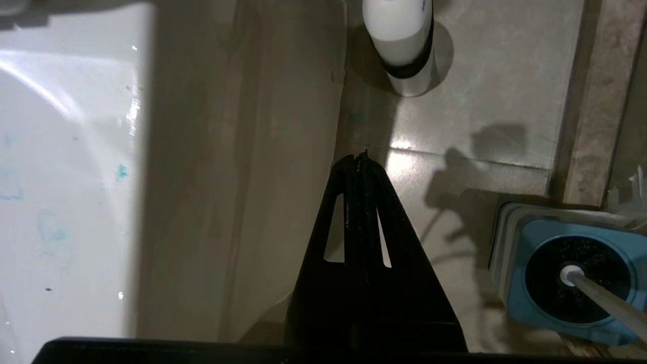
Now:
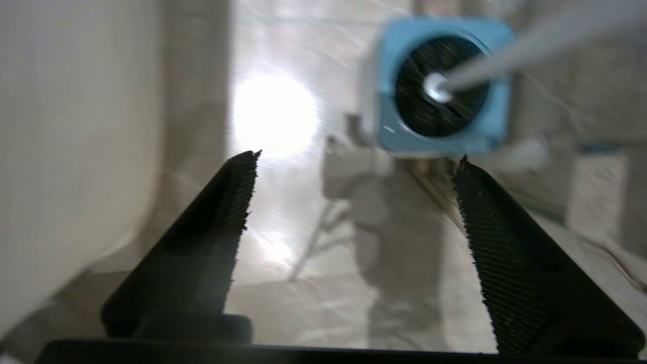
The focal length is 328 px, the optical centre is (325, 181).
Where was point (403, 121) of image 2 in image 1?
[531, 299]
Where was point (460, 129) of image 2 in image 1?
[591, 321]
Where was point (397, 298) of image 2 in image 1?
out of view
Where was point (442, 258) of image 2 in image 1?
out of view
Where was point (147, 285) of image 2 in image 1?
on the gripper
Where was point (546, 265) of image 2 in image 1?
on the gripper
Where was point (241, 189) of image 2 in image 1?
on the gripper
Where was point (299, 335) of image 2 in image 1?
out of view
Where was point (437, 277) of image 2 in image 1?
out of view
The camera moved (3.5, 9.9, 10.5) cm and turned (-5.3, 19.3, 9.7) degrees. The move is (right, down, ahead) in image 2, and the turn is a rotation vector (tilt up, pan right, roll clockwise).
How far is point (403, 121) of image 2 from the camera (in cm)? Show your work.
Same point in image 1: (531, 299)
Lens distortion: small
Without the rotation = (531, 299) rotated by (5.3, -19.3, -9.7) degrees = (409, 230)
Parallax in y = 230 - 121 = 109 px
Pixels from centre = 230 - 181 = 49 px
Depth = (focal length * move down - pixels from centre * move ahead) / parallax = (328 * 9.9 - 49 * 10.5) / 109 = (3247.2 - 514.5) / 109 = 2732.7 / 109 = 25.1 cm
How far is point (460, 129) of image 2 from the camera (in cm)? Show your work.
Same point in image 1: (591, 321)
Lens distortion: small
Without the rotation = (591, 321) rotated by (5.3, -19.3, -9.7) degrees = (451, 236)
Parallax in y = 236 - 129 = 107 px
Pixels from centre = 236 - 181 = 55 px
Depth = (focal length * move down - pixels from centre * move ahead) / parallax = (328 * 9.9 - 55 * 10.5) / 107 = (3247.2 - 577.5) / 107 = 2669.7 / 107 = 25.0 cm
